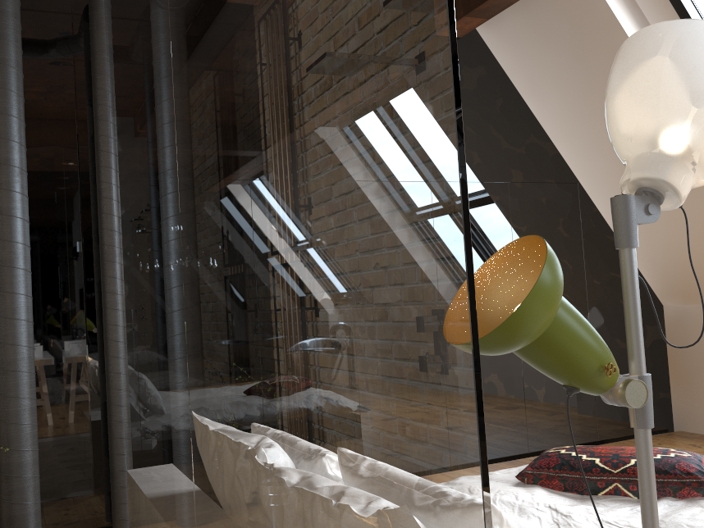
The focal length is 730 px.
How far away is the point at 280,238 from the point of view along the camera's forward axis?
1.30 meters

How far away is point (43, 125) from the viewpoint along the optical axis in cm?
407

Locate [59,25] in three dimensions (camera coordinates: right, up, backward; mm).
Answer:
(-1690, 1378, -4150)

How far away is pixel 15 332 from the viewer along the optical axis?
146 inches

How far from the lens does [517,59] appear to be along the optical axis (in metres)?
5.32

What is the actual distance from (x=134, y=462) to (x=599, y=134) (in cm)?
389

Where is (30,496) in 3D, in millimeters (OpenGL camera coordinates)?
(-1649, -1194, -3686)

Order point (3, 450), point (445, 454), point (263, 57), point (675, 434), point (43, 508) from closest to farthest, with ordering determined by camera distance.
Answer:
1. point (445, 454)
2. point (263, 57)
3. point (3, 450)
4. point (43, 508)
5. point (675, 434)

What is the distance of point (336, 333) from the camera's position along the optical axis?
1092 millimetres

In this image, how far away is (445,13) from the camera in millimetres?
796

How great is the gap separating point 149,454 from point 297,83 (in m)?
1.92

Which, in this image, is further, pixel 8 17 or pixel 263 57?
pixel 8 17

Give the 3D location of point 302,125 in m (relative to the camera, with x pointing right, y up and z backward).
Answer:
(-0.08, 0.23, -1.19)

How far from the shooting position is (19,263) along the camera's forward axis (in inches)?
147

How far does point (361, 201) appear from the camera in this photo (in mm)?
999

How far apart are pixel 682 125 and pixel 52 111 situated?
3822 millimetres

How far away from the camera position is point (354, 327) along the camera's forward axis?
1.03m

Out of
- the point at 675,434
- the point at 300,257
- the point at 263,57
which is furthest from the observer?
the point at 675,434

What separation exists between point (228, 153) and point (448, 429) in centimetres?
95

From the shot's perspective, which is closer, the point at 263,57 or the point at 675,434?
the point at 263,57

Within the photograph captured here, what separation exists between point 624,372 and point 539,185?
5.32 feet

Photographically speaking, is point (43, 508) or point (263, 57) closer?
point (263, 57)

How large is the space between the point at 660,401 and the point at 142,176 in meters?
4.83
